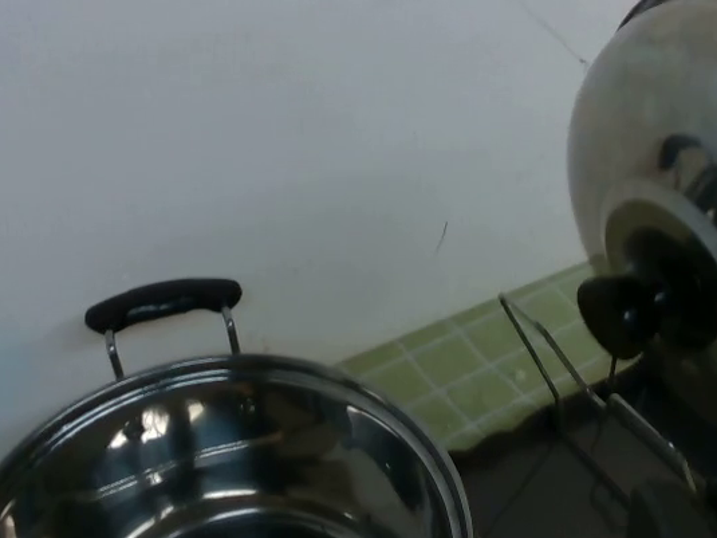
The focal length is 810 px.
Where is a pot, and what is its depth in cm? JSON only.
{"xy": [236, 497], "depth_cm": 50.6}
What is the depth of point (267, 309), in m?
0.541
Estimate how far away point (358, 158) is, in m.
0.485
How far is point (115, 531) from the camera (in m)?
0.478
